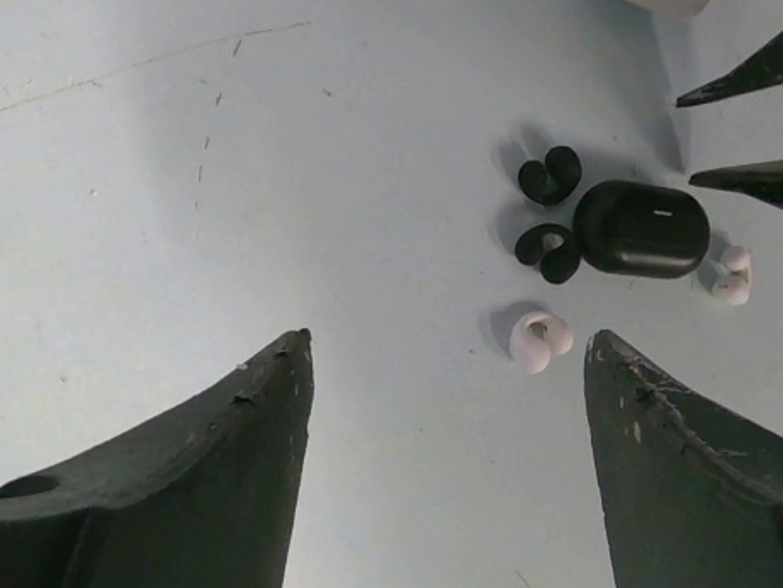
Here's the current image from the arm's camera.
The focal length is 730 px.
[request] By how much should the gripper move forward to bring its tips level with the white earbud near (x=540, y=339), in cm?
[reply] about 8.9 cm
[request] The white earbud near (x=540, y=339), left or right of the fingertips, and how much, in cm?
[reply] 3.8 cm to the right
